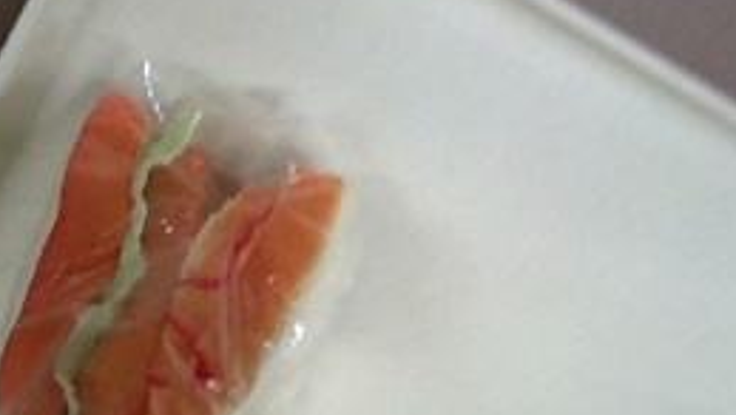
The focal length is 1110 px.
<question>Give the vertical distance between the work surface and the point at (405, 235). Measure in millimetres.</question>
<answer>0</answer>
